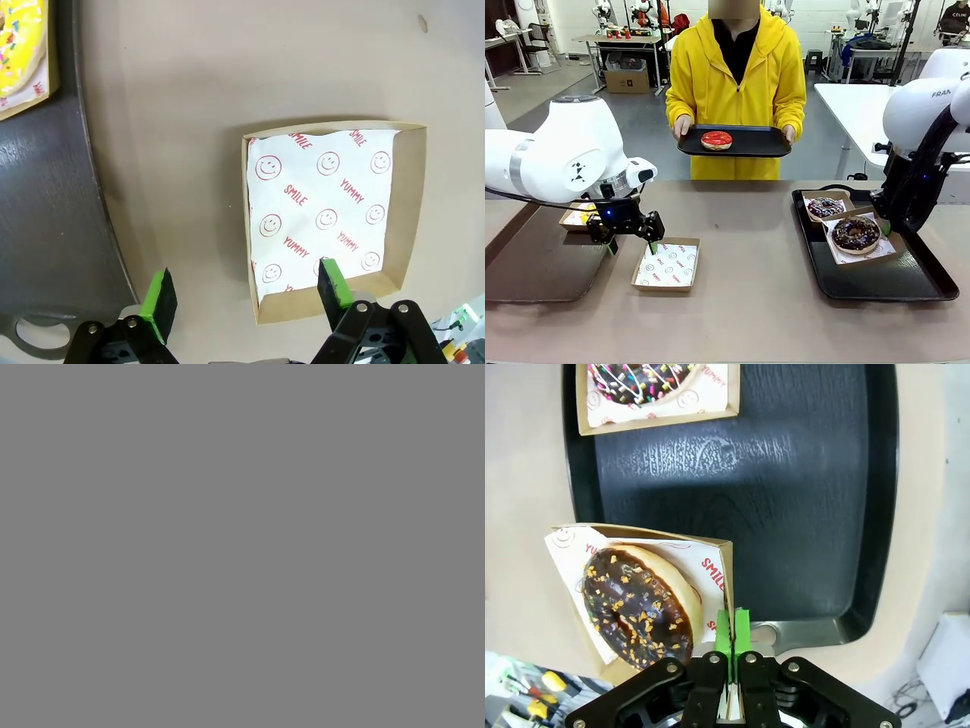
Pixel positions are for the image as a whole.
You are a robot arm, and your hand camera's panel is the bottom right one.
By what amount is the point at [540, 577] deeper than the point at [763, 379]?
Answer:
Looks like 0.095 m.
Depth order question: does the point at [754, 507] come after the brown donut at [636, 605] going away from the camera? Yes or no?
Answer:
Yes.
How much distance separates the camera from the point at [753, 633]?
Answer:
About 0.288 m.
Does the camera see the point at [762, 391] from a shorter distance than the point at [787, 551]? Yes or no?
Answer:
Yes.
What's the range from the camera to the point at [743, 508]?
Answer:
It's 0.242 m away.
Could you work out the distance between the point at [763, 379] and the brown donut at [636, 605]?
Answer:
My estimate is 0.198 m.
